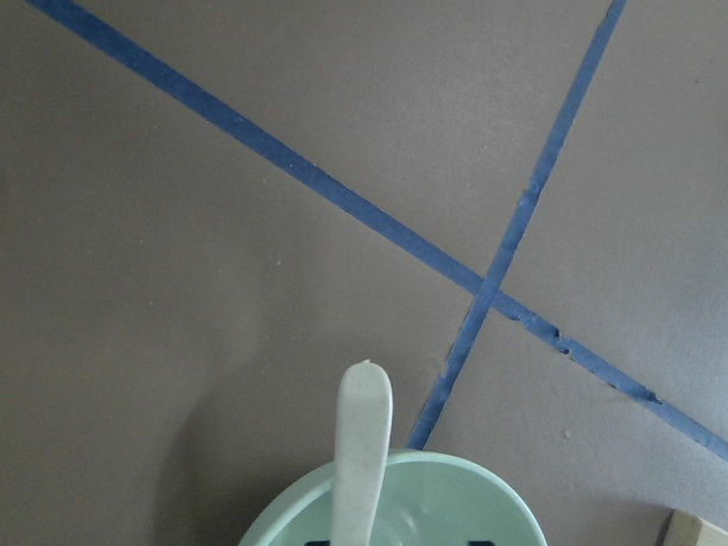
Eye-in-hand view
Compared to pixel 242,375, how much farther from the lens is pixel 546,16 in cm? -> ~6 cm.
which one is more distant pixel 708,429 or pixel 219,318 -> Pixel 708,429.
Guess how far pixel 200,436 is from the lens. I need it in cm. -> ~22 cm.
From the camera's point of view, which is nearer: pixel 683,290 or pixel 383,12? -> Pixel 383,12.
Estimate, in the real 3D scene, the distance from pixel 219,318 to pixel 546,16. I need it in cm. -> ~23 cm.
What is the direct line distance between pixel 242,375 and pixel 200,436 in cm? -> ~3 cm.
